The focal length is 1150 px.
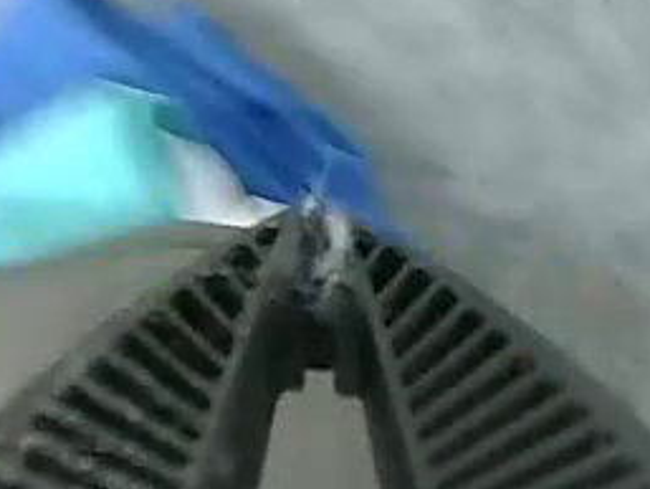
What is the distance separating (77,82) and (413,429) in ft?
0.50

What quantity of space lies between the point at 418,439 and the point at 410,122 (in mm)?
149

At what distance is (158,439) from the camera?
100 mm

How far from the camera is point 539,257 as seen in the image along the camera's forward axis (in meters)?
0.24

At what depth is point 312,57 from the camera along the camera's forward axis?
24.9 centimetres

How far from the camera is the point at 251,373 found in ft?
0.37

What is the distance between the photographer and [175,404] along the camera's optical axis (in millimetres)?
104

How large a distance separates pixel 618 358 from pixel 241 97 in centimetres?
9.2

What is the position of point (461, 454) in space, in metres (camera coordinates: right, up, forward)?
(0.012, -0.017, 0.099)

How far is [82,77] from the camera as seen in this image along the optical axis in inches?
9.21

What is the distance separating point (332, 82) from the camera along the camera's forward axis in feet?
0.81

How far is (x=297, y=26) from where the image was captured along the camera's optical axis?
0.820 ft

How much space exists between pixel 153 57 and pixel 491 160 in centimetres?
7.3

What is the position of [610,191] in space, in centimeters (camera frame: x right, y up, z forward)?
(5.9, 1.1, 23.6)

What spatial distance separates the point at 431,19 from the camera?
0.804 ft

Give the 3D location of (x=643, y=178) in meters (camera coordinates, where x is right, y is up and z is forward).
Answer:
(0.066, 0.013, 0.235)

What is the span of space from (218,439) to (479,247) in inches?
5.68
